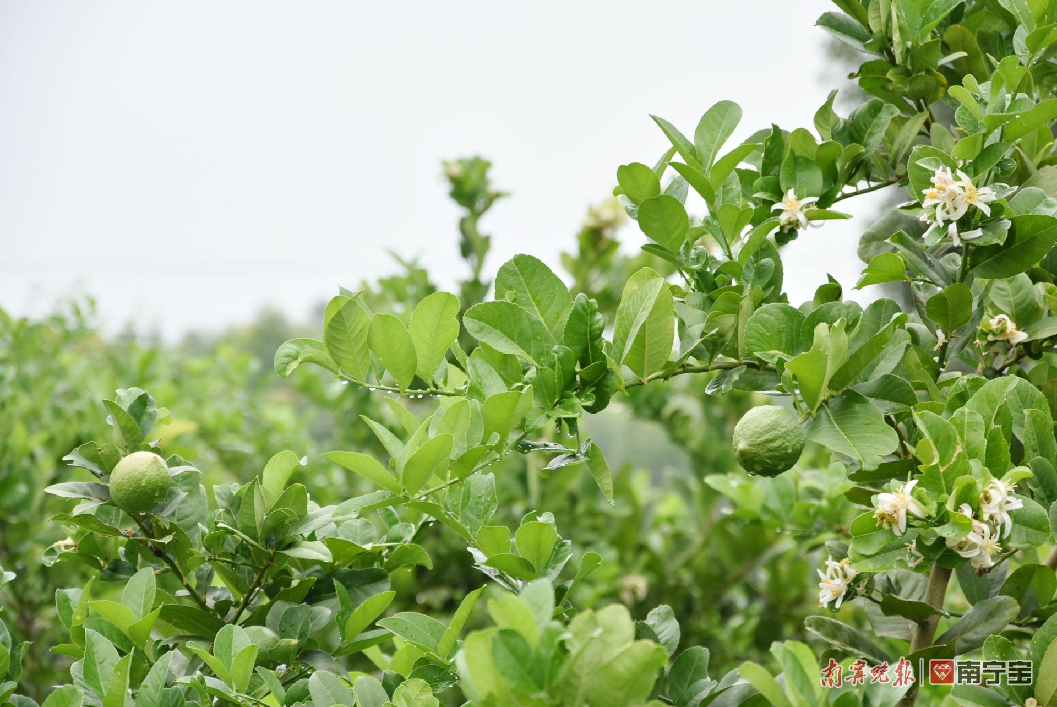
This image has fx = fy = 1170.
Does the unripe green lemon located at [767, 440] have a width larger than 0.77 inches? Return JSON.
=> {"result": true}
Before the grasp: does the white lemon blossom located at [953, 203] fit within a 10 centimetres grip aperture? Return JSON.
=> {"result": true}
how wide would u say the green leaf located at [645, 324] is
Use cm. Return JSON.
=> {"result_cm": 4}
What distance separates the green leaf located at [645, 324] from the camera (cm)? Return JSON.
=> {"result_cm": 81}
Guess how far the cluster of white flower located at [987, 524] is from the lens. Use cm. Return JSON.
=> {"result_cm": 75}
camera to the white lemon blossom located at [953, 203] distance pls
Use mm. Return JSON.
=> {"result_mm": 829}
